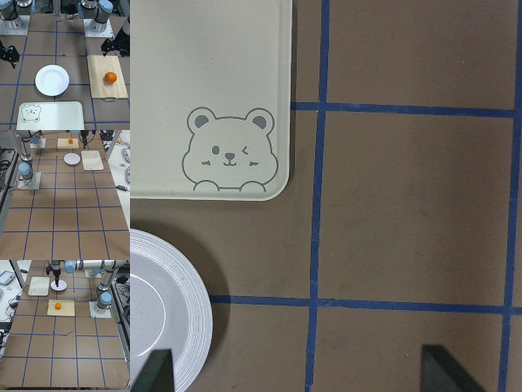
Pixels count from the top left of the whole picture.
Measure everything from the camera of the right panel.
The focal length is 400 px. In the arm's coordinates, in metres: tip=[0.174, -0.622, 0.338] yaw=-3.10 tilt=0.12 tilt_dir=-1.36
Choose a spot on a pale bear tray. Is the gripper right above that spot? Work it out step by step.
Pale bear tray: at (132, 97)
Going straight down, the gripper lands at: (281, 262)
Error right in the picture ≈ -0.178 m
Error up in the picture ≈ 0.204 m
Picture right, in the arm's axes = (cos(yaw), sin(yaw)) = (cos(-3.10), sin(-3.10)) = (-0.999, -0.042)
Picture up, in the arm's axes = (-sin(yaw), cos(yaw)) = (0.042, -0.999)
Move = error right * picture right + error up * picture up = -0.178 * (-0.999, -0.042) + 0.204 * (0.042, -0.999) = (0.186, -0.196) m
New position = tip + move = (0.174, -0.622) + (0.186, -0.196) = (0.360, -0.818) m
Length of the move = sqrt(0.186^2 + (-0.196)^2) = 0.270 m
Lined up (within 0.02 m)? 0.270 >= 0.02, so no
